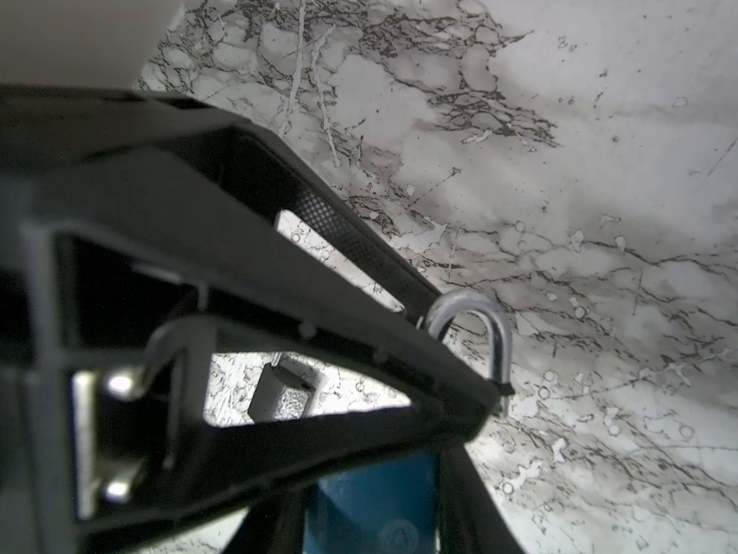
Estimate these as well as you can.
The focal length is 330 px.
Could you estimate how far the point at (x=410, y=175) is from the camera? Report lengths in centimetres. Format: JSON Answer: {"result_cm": 17.6}
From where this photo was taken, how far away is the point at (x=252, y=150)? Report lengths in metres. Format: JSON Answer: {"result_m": 0.082}
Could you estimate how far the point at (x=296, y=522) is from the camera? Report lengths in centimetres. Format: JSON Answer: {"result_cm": 6.8}
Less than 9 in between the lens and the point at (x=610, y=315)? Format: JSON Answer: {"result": true}
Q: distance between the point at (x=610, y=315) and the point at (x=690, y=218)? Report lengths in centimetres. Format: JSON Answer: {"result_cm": 5.4}
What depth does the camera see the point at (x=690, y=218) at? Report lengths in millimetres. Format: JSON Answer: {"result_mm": 144}
